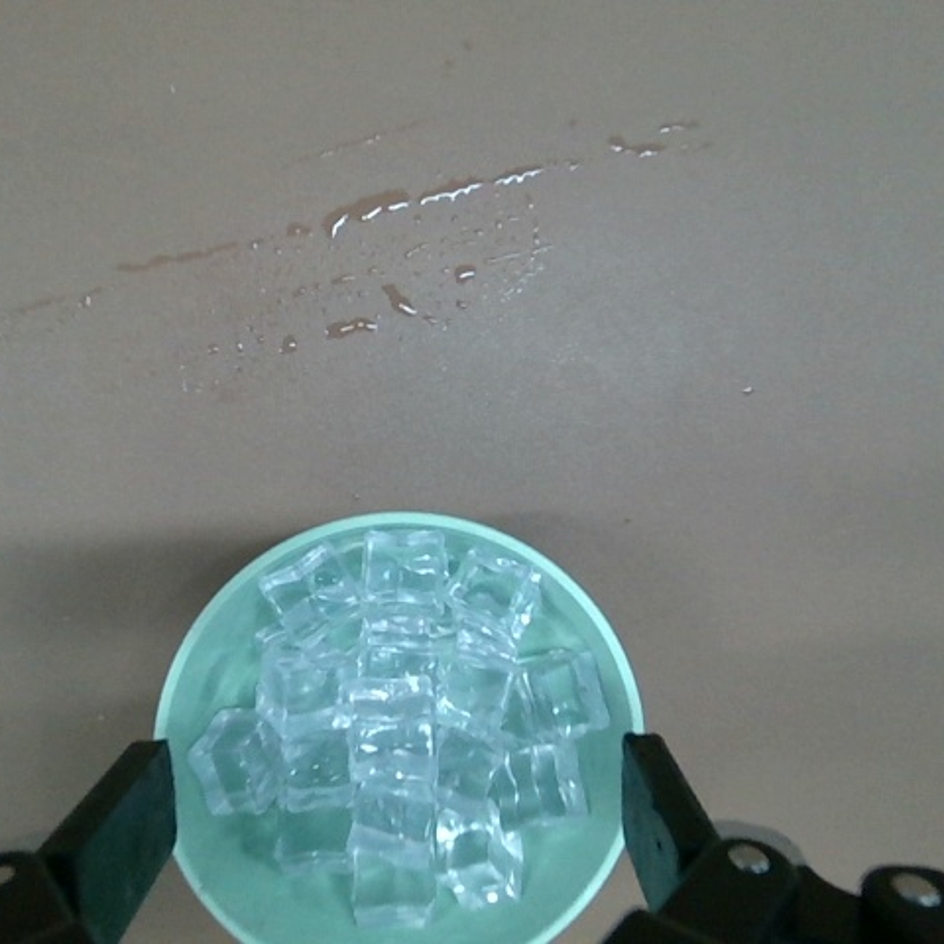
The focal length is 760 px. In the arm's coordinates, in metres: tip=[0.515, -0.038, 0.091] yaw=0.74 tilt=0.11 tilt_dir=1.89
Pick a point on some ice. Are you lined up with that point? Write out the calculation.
Ice: pixel (398, 728)
Where the gripper would land: (401, 677)
Offset right in the image ≈ -0.001 m
Offset up in the image ≈ -0.015 m
Image right, in the arm's axes = (cos(yaw), sin(yaw)) = (cos(0.74), sin(0.74)) = (0.738, 0.674)
Image up, in the arm's axes = (-sin(yaw), cos(yaw)) = (-0.674, 0.738)
Move = offset right × image right + offset up × image up = -0.001 × (0.738, 0.674) + (-0.015) × (-0.674, 0.738) = (0.009, -0.012) m
Goal = tip + move = (0.515, -0.038) + (0.009, -0.012) = (0.524, -0.050) m
Distance to move = √(0.009² + (-0.012)²) = 0.015 m
Lined up (within 0.02 m)? 0.015 < 0.02, so yes
